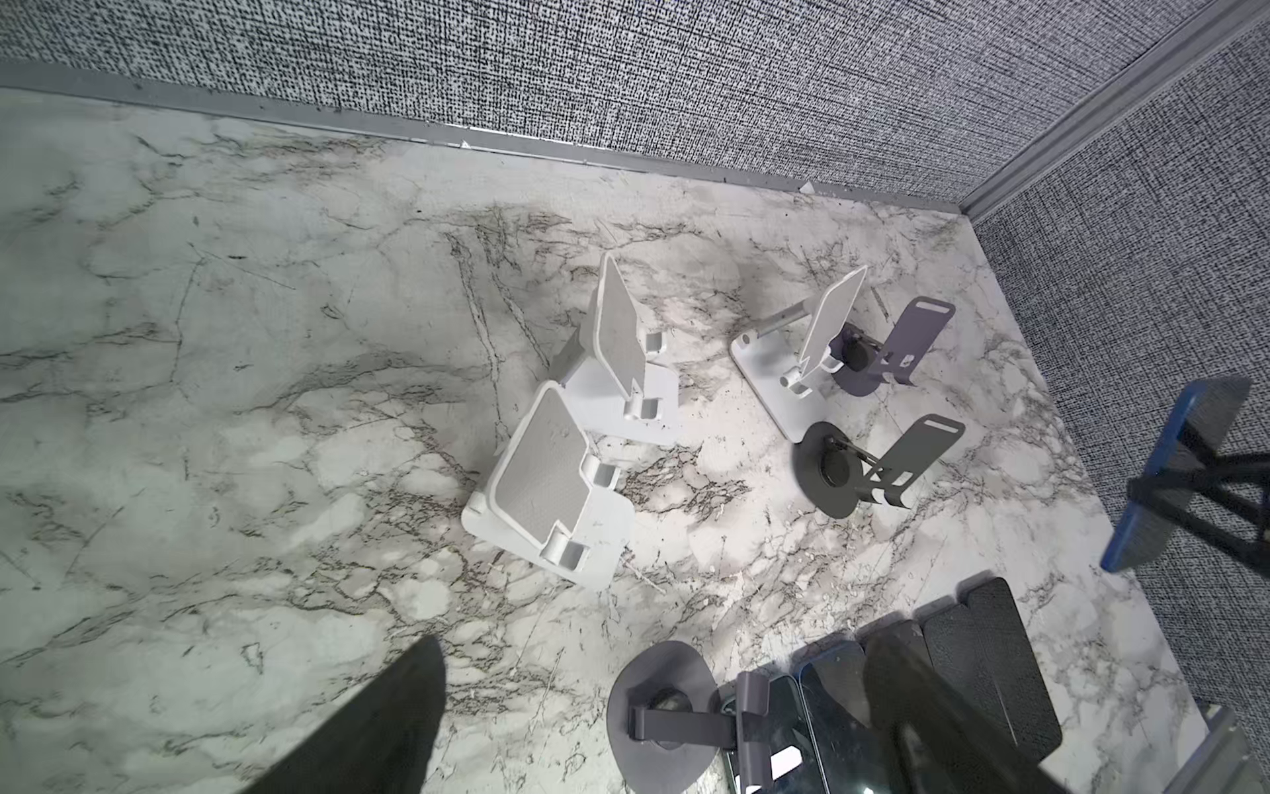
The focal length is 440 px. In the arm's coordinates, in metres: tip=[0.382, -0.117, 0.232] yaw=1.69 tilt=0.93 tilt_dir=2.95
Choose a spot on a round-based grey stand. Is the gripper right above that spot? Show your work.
Round-based grey stand: at (667, 679)
Going straight down, the gripper lands at: (515, 628)
Gap right in the image ≈ 0.107 m
Gap up in the image ≈ -0.032 m
Image right, in the arm's axes = (cos(yaw), sin(yaw)) = (cos(1.69), sin(1.69)) = (-0.119, 0.993)
Image up, in the arm's axes = (-sin(yaw), cos(yaw)) = (-0.993, -0.119)
Move = gap right × image right + gap up × image up = 0.107 × (-0.119, 0.993) + (-0.032) × (-0.993, -0.119) = (0.019, 0.110) m
Target = tip + move = (0.382, -0.117) + (0.019, 0.110) = (0.401, -0.007) m
Distance to move = √(0.019² + 0.110²) = 0.112 m
Lined up (within 0.02 m)? 0.112 ≥ 0.02, so no
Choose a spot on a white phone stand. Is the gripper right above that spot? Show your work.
White phone stand: at (764, 349)
Going straight down, the gripper lands at: (515, 628)
Gap right in the image ≈ 0.209 m
Gap up in the image ≈ 0.230 m
Image right, in the arm's axes = (cos(yaw), sin(yaw)) = (cos(1.69), sin(1.69)) = (-0.119, 0.993)
Image up, in the arm's axes = (-sin(yaw), cos(yaw)) = (-0.993, -0.119)
Move = gap right × image right + gap up × image up = 0.209 × (-0.119, 0.993) + 0.230 × (-0.993, -0.119) = (-0.253, 0.180) m
Target = tip + move = (0.382, -0.117) + (-0.253, 0.180) = (0.129, 0.063) m
Distance to move = √((-0.253)² + 0.180²) = 0.310 m
Lined up (within 0.02 m)? 0.310 ≥ 0.02, so no
